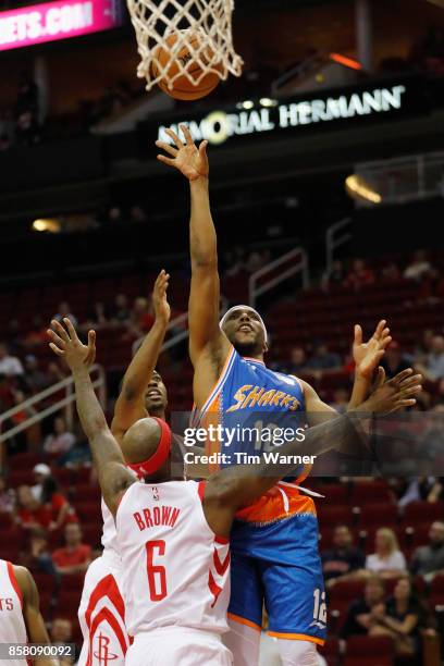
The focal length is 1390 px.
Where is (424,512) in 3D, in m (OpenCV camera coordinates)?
(1.89, 1.66, 12.94)

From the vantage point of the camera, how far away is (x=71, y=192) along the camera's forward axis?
26.1 metres

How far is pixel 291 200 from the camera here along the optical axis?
82.5ft

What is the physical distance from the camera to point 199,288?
6125 millimetres

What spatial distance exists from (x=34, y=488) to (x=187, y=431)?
10.4 metres

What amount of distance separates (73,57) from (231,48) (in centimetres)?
2240

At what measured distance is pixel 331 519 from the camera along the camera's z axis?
44.0 ft

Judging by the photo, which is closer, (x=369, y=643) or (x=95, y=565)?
(x=95, y=565)

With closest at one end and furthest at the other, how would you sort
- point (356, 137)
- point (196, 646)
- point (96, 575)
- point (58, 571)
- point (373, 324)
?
point (196, 646) → point (96, 575) → point (58, 571) → point (373, 324) → point (356, 137)

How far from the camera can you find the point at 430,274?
18.7m

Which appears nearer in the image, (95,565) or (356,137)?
(95,565)

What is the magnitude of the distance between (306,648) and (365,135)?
679 inches

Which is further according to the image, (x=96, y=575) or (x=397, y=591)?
(x=397, y=591)

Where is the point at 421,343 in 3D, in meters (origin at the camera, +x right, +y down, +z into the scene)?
(2.38, 0.12, 16.58)

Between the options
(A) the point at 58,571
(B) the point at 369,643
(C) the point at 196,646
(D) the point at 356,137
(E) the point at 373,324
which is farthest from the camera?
(D) the point at 356,137

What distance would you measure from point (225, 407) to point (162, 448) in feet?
2.26

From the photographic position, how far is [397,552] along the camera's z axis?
11992 millimetres

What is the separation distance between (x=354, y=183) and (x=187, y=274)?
3287 mm

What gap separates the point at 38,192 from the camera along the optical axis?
84.3ft

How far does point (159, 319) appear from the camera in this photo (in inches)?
268

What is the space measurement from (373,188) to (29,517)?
8711mm

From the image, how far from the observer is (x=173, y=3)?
7.12 m

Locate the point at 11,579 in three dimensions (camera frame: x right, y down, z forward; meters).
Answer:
(-0.97, 1.14, 6.44)
